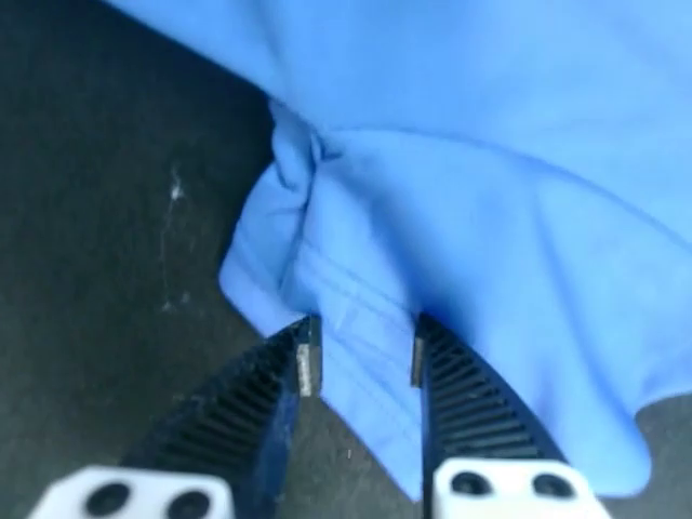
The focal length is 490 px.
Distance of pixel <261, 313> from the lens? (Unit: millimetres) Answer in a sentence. Looking through the camera, pixel <261, 313> is about 137 millimetres away.
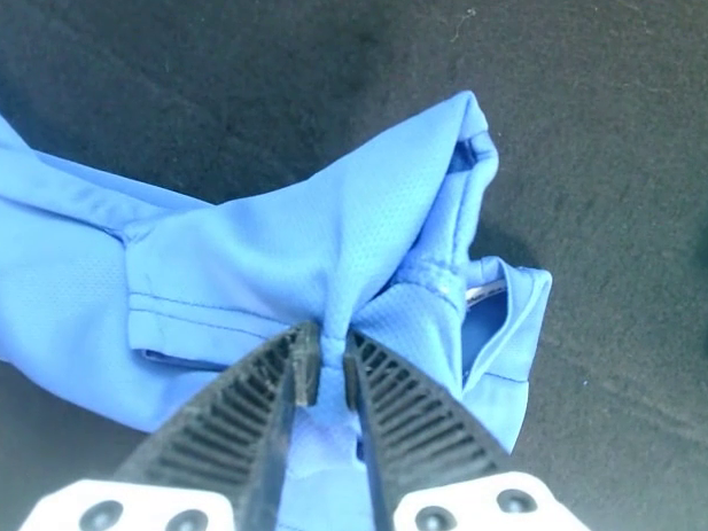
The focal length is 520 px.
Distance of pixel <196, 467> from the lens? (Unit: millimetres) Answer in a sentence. Looking through the camera, pixel <196, 467> is about 87 millimetres away.
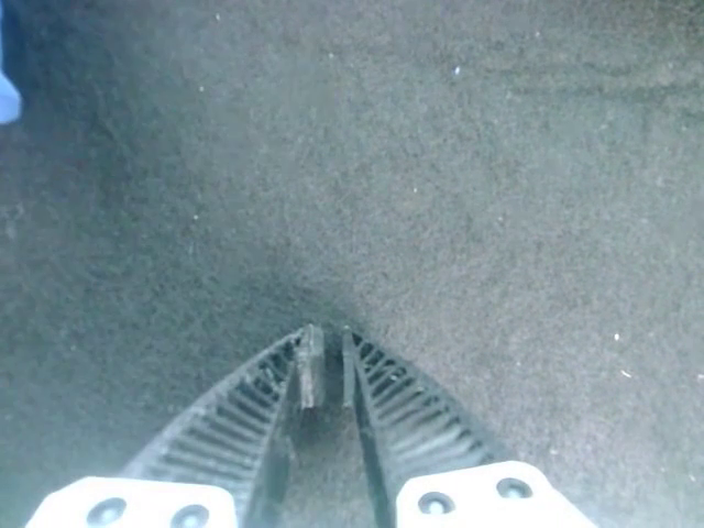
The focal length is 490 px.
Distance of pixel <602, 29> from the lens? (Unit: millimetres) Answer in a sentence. Looking through the camera, pixel <602, 29> is about 138 millimetres away.
